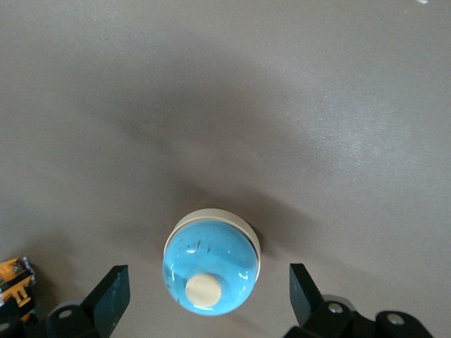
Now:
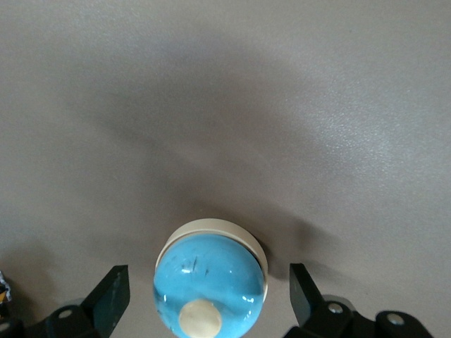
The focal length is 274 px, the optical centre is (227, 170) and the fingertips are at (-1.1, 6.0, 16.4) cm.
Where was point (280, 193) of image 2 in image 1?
[270, 186]
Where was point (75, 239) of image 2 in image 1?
[92, 228]
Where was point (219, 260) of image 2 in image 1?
[219, 242]
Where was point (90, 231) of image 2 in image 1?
[106, 221]
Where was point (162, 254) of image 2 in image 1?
[170, 239]
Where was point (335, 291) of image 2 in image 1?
[319, 270]
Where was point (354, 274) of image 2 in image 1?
[334, 255]
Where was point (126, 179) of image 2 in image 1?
[138, 175]
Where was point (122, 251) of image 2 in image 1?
[134, 238]
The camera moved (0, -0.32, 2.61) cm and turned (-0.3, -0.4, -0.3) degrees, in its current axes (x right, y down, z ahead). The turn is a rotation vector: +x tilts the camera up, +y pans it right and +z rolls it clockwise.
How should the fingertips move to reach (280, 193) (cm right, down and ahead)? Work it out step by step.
Match in image 1: (270, 186)
Lens distortion: small
Corrected for the turn = (270, 186) rotated by (0.3, 0.4, 0.3) degrees = (272, 185)
Parallax in x = 272 - 280 = -8 px, too small to triangulate
Depth by eye: about 14.7 cm
Right of the camera = (x - centre x) * depth / focal length = (280 - 227) * 14.7 / 274 = 2.8 cm
Down from the camera = (y - centre y) * depth / focal length = (193 - 170) * 14.7 / 274 = 1.2 cm
From the fingertips = (right, down, depth) - fingertips = (2.8, 1.2, 14.7) - (-1.1, 6.0, 16.4) = (3.9, -4.8, -1.7) cm
Between the fingers? no
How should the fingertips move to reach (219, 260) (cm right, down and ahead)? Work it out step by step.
Match in image 1: (219, 242)
Lens distortion: small
Corrected for the turn = (219, 242) rotated by (0.3, 0.4, 0.3) degrees = (221, 240)
Parallax in y = 240 - 260 = -20 px
Pixels from centre = 240 - 170 = 70 px
Depth = (focal length * move down - pixels from centre * move ahead) / parallax = (274 * (-0.32) - 70 * 2.61) / (-20) = (-87.68 - 182.7) / (-20) = -270.38 / (-20) = 13.5 cm
Right of the camera = (x - centre x) * depth / focal length = (219 - 227) * 13.5 / 274 = -0.4 cm
Down from the camera = (y - centre y) * depth / focal length = (260 - 170) * 13.5 / 274 = 4.4 cm
From the fingertips = (right, down, depth) - fingertips = (-0.4, 4.4, 13.5) - (-1.1, 6.0, 16.4) = (0.7, -1.6, -2.9) cm
Between the fingers? maybe
